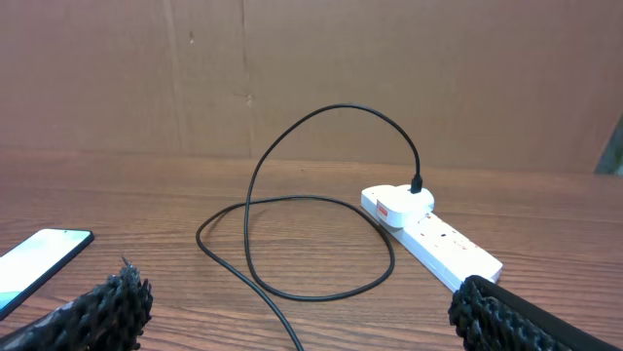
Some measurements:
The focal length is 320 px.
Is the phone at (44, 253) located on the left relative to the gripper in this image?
Yep.
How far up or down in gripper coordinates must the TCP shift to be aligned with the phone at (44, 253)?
Down by 16.5cm.
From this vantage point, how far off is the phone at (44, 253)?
36.6cm.
